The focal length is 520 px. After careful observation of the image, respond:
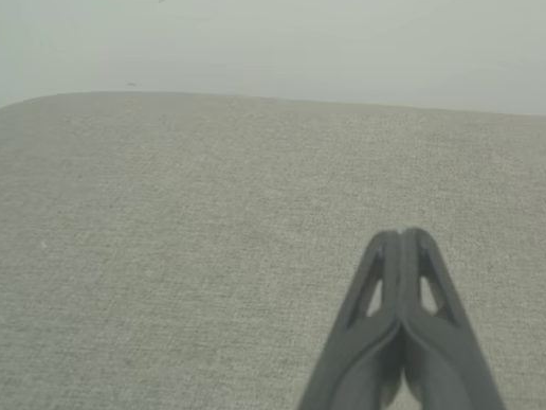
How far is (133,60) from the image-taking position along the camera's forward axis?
0.750m

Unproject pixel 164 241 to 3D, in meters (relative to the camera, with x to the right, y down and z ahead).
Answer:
(-0.057, 0.020, 0.317)

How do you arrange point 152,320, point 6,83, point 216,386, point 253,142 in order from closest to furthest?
1. point 216,386
2. point 152,320
3. point 253,142
4. point 6,83

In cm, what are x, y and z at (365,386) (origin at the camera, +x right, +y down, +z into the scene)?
(1.3, 2.5, 7.2)

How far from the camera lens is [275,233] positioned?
0.310m

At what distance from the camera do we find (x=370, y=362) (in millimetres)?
75

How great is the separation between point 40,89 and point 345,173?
59.3 centimetres

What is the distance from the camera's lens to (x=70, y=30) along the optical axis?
75.2cm

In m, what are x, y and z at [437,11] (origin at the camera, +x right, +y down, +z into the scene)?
(0.191, -0.233, 0.592)

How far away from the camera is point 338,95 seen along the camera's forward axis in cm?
68.5

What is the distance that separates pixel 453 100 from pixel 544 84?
0.118 metres

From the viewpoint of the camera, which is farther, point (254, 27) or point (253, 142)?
point (254, 27)

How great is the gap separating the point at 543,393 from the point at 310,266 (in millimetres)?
134

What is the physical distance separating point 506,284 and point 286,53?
49.9 cm

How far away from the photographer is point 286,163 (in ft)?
1.252

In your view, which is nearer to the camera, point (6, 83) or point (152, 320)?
point (152, 320)

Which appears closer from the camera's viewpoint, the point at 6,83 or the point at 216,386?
the point at 216,386

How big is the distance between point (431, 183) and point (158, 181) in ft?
0.591

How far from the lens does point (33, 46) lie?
782mm

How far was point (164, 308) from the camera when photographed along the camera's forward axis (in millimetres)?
272

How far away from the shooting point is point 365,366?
75mm

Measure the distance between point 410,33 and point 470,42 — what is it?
75 millimetres

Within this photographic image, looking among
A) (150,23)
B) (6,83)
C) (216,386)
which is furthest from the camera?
(6,83)
